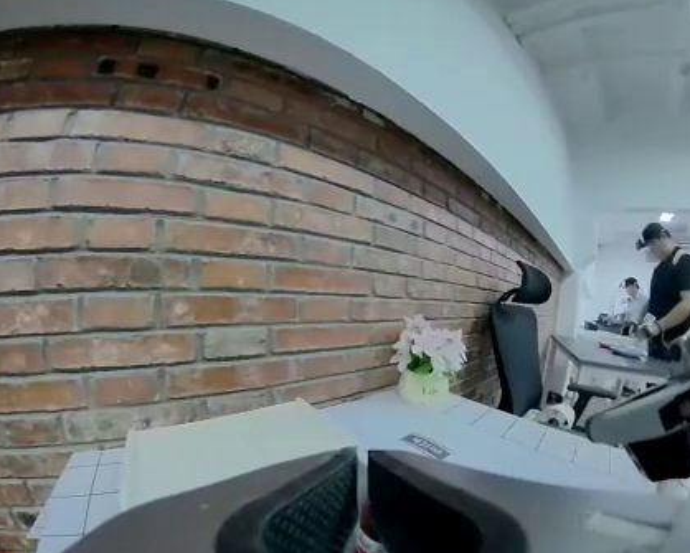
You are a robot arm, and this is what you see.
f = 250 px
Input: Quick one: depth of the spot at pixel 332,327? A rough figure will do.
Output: ~0.52 m.
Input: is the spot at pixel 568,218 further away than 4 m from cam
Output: No.
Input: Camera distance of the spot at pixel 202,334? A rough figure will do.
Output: ~0.37 m.
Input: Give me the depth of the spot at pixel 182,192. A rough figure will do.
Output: ~0.37 m.
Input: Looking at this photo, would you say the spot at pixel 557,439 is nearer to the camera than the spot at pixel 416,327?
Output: Yes.
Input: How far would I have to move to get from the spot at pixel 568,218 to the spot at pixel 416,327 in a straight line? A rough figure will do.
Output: ~2.03 m.
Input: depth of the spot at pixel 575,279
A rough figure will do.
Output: ~2.03 m.
